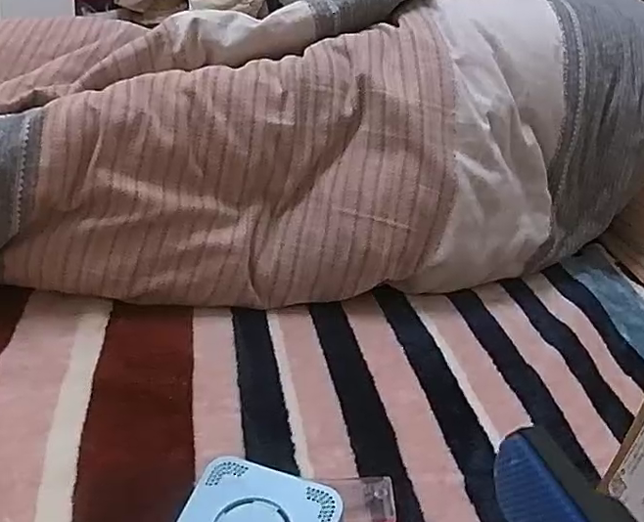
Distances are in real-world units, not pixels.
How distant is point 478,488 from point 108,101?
399mm

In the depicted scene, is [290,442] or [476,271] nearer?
[290,442]

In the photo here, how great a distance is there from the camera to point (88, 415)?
15.04 inches

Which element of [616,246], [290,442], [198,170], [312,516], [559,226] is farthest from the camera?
[616,246]

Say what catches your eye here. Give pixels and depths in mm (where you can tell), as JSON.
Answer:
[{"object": "clear case", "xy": [370, 496]}, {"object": "rumpled duvet", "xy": [199, 163], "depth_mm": 487}]

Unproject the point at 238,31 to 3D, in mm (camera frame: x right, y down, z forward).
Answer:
(-74, -213, 525)

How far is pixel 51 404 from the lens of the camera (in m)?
0.38

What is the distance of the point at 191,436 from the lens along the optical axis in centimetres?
38.3

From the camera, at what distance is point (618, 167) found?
572mm

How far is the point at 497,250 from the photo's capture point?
551 millimetres

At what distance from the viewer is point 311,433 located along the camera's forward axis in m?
0.40

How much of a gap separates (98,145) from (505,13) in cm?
41.3

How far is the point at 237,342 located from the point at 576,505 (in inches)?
16.39

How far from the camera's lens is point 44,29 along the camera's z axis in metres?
0.59

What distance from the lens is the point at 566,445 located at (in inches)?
15.91

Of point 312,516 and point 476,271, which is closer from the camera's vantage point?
point 312,516

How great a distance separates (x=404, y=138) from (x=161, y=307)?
0.845ft

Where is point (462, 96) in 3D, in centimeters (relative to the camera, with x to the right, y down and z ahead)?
(12.8, -14.6, 51.4)
